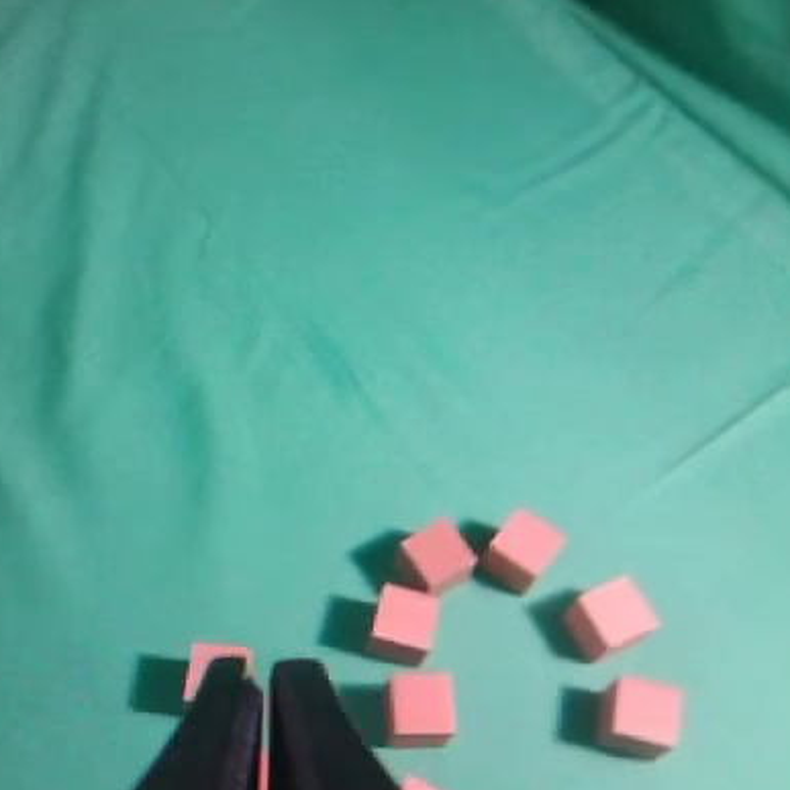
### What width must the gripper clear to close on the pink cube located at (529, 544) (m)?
0.030

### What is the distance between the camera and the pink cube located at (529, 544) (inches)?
21.2

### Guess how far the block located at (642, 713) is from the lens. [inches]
19.7

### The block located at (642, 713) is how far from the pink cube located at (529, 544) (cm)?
9.9

